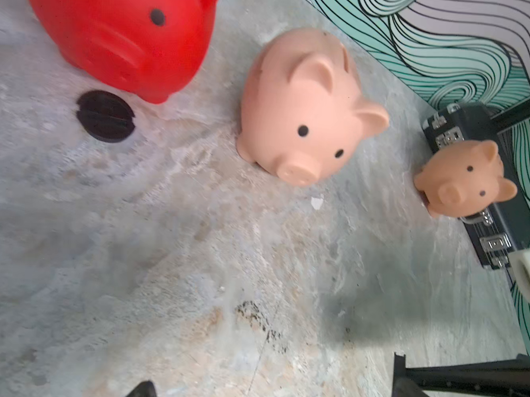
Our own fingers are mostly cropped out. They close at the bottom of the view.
[request] Left or right: where is the round plug at (106,115) relative to the jaws?
[reply] left
[request] Is the round plug at (106,115) still farther away than 8 cm along the line the tool tip is pointing? Answer yes or no.
[reply] Yes
[request] How much should the hand move up or down, in its own frame, to line up with the round plug at (106,115)? Report lengths in cm. Count down as positive.
[reply] -7.5
